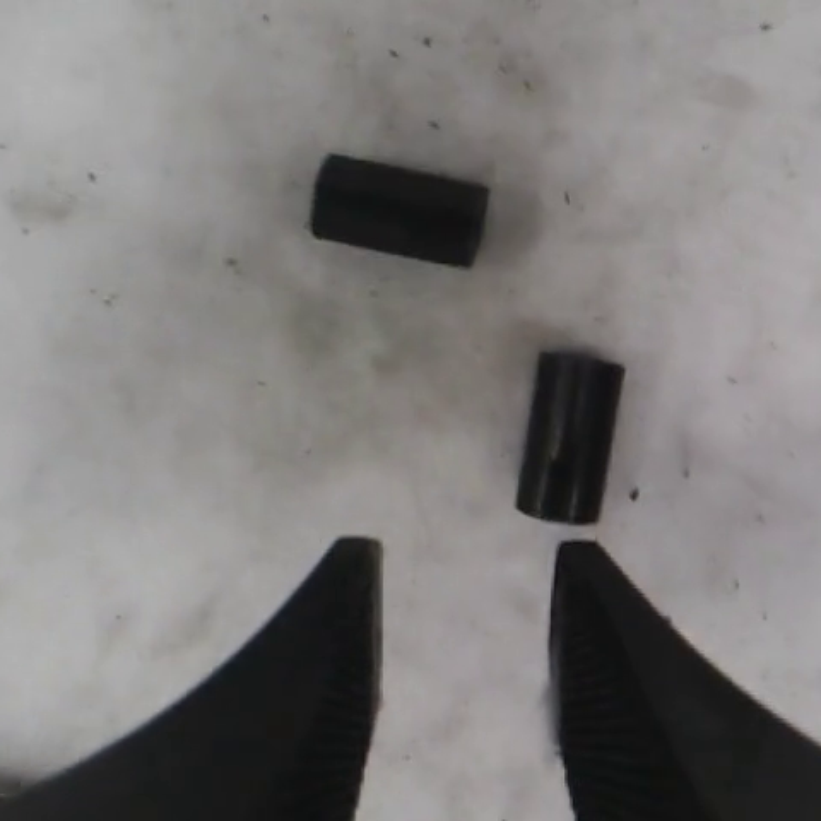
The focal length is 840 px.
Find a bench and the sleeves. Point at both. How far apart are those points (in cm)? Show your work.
Bench: at (801, 257), depth ≈ 17.9 cm
Sleeves: at (570, 437), depth ≈ 17.0 cm
Offset across the image ≈ 6.2 cm
Depth offset = 17.9 - 17.0 = 0.9 cm
Distance = √(offset across the image² + depth offset²) = √(6.2² + 0.9²) = 6.3 cm
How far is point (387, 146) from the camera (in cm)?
17.8
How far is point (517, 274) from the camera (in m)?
0.180
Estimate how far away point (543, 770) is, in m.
0.189
